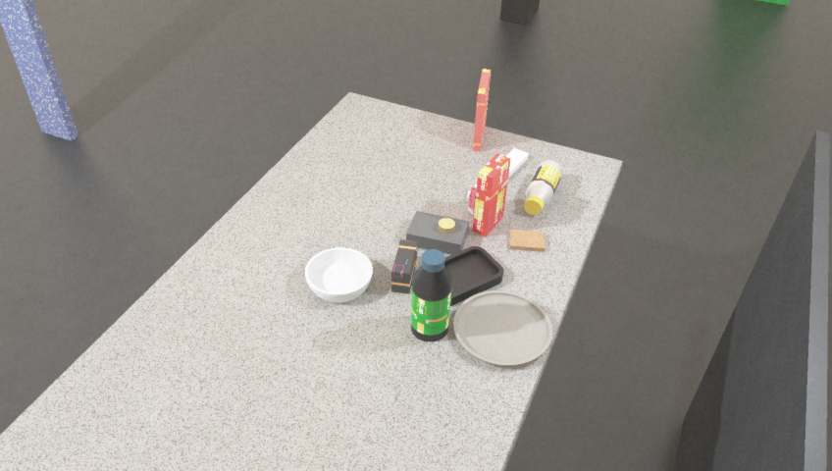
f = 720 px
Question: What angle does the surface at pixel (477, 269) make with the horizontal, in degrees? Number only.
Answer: 0

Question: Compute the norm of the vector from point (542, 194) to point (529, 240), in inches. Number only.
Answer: 3.6

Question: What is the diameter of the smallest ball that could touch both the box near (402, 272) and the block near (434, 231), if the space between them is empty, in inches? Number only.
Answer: 1.2

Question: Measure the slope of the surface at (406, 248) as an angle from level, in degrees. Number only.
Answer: 0

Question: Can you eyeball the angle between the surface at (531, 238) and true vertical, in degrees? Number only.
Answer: 90

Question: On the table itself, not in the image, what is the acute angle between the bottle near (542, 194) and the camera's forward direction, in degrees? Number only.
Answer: 22

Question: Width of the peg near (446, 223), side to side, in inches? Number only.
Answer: 1.0

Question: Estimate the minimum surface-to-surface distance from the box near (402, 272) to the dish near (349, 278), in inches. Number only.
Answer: 1.2

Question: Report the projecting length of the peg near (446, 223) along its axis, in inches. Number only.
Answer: 0.4

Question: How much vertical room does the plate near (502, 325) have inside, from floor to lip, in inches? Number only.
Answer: 0.3

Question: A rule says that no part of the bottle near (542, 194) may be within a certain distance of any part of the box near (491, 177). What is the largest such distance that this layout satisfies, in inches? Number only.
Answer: 1.3

